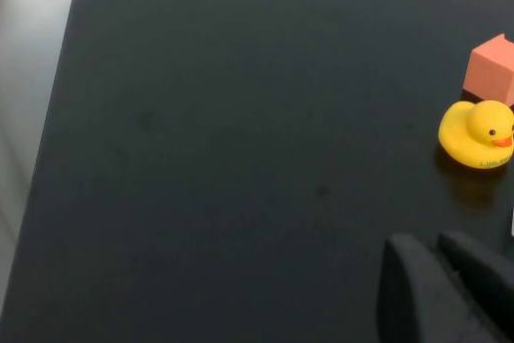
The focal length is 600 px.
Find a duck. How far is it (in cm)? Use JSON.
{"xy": [475, 131], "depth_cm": 42.7}
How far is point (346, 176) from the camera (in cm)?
44.2
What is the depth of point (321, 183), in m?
0.437
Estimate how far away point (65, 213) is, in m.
0.435
